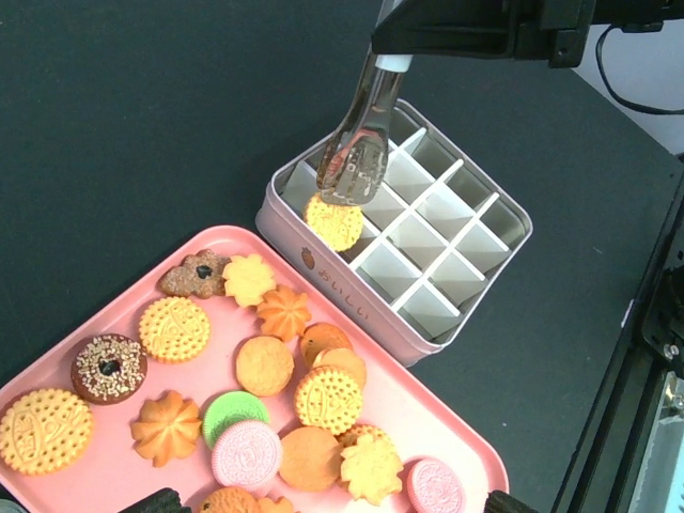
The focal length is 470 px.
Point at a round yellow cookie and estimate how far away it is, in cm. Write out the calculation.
Pixel: (173, 320)
Opposite edges: (139, 330), (210, 330)
Apparent size = 210 − 139 = 71 px
Real size ≈ 4.6 cm
Depth = focal length × real size ÷ apparent size = 470 × 4.6 ÷ 71 = 30.5 cm
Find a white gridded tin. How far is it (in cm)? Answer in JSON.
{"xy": [447, 227], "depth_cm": 41.4}
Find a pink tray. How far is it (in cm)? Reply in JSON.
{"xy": [113, 478], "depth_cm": 27.5}
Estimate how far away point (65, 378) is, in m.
0.29
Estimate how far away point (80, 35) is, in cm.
41.5
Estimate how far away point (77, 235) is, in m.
0.34
